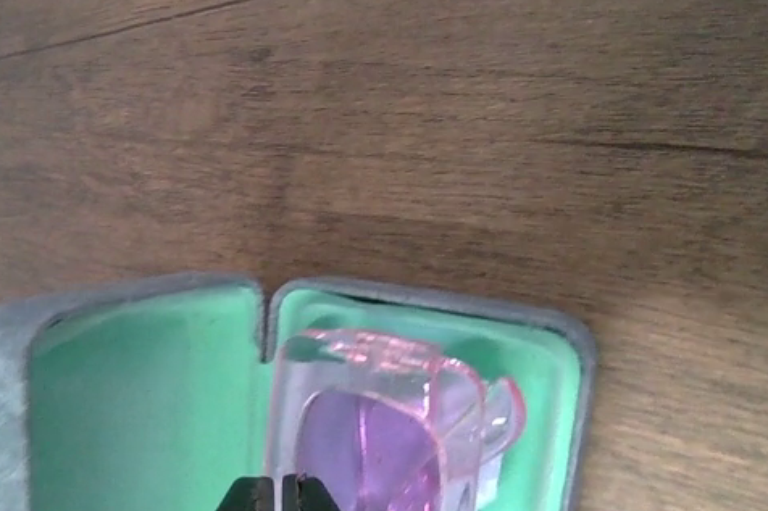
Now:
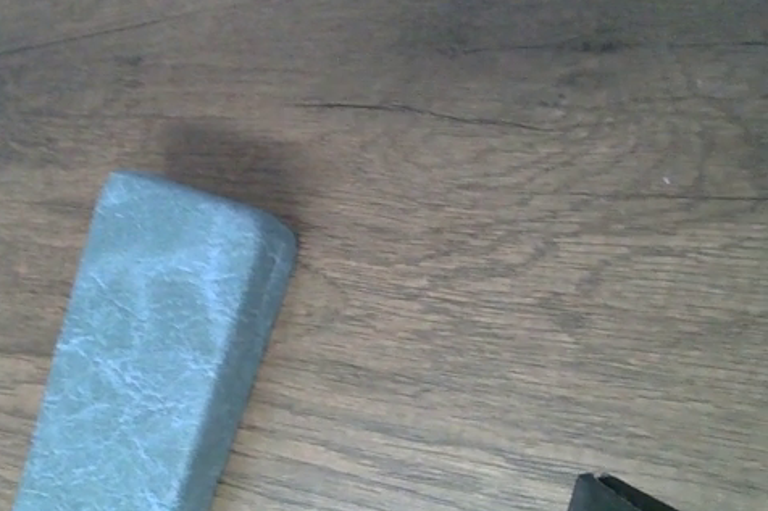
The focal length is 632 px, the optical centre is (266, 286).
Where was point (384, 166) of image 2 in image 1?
[761, 272]
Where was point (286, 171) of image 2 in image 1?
[539, 261]
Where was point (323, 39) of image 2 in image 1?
[627, 13]
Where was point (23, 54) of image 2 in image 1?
[90, 44]
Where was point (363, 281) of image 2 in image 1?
[696, 475]
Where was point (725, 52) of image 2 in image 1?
out of view
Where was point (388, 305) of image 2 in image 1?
out of view
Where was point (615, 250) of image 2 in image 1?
out of view
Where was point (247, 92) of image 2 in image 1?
[463, 114]
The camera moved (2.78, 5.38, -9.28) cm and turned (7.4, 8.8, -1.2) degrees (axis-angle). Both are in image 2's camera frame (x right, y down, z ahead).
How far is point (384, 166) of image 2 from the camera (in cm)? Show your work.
Match in image 1: (761, 272)
Lens distortion: small
Corrected for the turn = (761, 272) rotated by (-7.4, -8.8, 1.2) degrees = (622, 360)
Disparity in x = 622 - 384 = 238 px
Pixels from centre = 622 - 266 = 356 px
Depth = (focal length * move right - pixels from centre * move ahead) / disparity = (632 * 2.78 - 356 * (-9.28)) / 238 = (1756.96 - (-3303.68)) / 238 = 5060.64 / 238 = 21.3 cm
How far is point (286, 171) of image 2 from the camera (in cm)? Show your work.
Match in image 1: (539, 261)
Lens distortion: small
Corrected for the turn = (539, 261) rotated by (-7.4, -8.8, 1.2) degrees = (430, 347)
Disparity in y = 347 - 171 = 176 px
Pixels from centre = 347 - 286 = 61 px
Depth = (focal length * move down - pixels from centre * move ahead) / disparity = (632 * 5.38 - 61 * (-9.28)) / 176 = (3400.16 - (-566.08)) / 176 = 3966.24 / 176 = 22.5 cm
